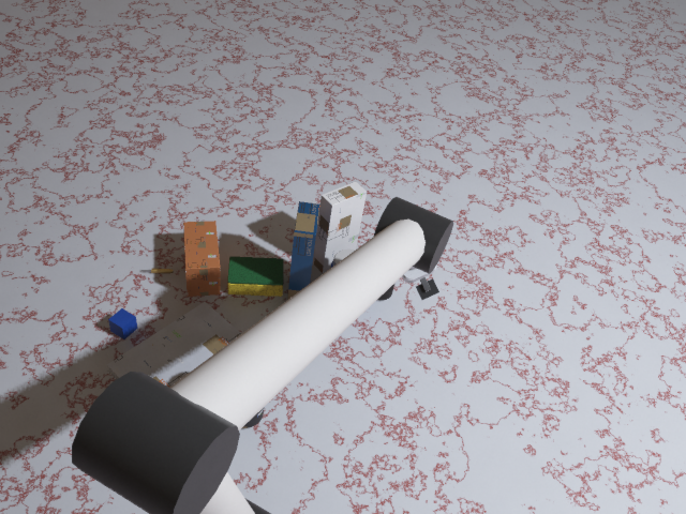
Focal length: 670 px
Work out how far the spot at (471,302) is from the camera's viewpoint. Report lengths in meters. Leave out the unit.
1.36
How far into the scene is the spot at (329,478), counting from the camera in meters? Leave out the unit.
1.05
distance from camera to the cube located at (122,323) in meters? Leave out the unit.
1.17
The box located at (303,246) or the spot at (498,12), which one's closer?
box located at (303,246)
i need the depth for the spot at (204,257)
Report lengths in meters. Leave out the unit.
1.25
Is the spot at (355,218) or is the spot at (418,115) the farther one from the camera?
spot at (418,115)
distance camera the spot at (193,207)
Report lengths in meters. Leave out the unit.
1.46
